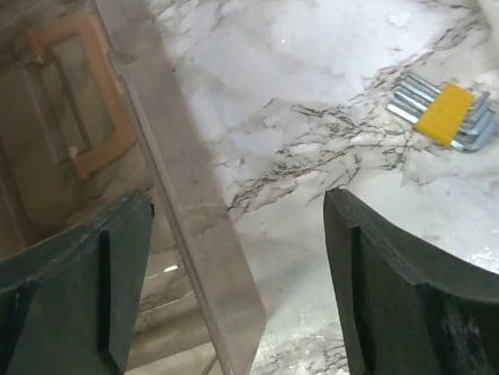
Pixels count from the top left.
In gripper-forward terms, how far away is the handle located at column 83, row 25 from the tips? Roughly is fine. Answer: 20 centimetres
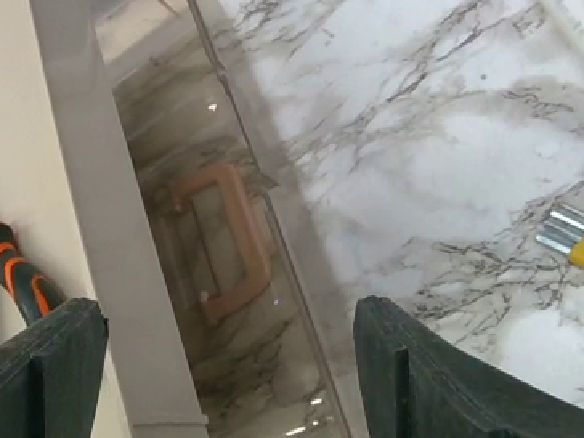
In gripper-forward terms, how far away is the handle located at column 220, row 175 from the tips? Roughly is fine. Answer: 26 centimetres
